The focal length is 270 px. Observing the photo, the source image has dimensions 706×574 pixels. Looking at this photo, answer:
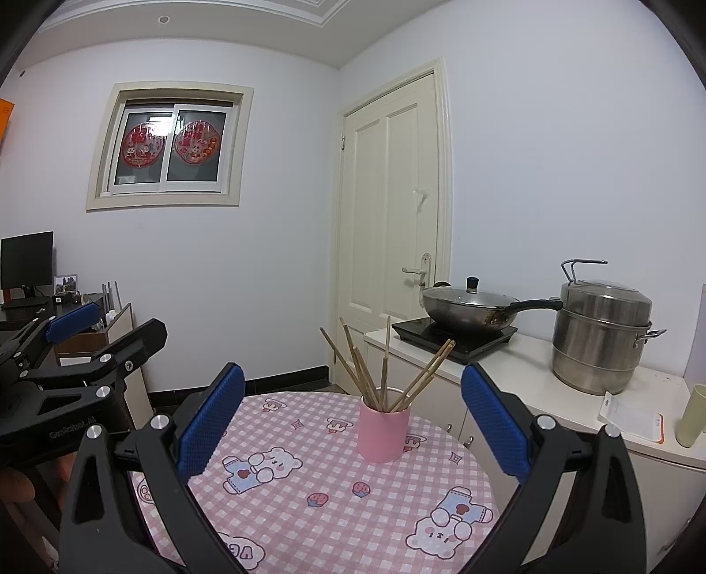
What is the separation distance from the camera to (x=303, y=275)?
185.3 centimetres

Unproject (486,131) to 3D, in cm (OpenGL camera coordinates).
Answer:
(56.3, 65.4, -90.2)

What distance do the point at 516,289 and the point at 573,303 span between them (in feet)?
1.41

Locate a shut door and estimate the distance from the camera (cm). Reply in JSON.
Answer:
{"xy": [393, 221], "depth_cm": 141.5}

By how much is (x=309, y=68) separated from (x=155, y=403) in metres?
2.67

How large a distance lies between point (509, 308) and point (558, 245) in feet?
1.30

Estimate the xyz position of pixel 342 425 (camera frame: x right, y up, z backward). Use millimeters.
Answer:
(-18, -266, -484)

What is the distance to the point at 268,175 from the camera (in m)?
1.61

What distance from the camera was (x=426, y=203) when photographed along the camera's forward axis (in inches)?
47.68

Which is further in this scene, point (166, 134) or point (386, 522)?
point (166, 134)

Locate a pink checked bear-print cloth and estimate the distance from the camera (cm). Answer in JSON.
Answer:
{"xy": [318, 499], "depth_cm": 29.6}

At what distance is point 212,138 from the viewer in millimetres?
1438

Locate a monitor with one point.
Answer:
(27, 261)

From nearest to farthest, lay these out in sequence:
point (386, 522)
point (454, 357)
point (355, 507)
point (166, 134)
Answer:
1. point (386, 522)
2. point (355, 507)
3. point (454, 357)
4. point (166, 134)

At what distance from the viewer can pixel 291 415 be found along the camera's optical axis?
0.51 m

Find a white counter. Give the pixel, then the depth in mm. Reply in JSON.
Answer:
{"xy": [552, 389], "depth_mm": 459}

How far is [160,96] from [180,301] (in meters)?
1.40

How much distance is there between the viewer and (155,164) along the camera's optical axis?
1.26 metres

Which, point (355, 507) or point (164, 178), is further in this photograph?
point (164, 178)

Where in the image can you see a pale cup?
(693, 415)

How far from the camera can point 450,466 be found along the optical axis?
0.36 m

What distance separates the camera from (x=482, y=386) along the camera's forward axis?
95 millimetres

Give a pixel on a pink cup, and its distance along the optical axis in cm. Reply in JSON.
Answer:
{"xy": [383, 431], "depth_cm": 37.0}
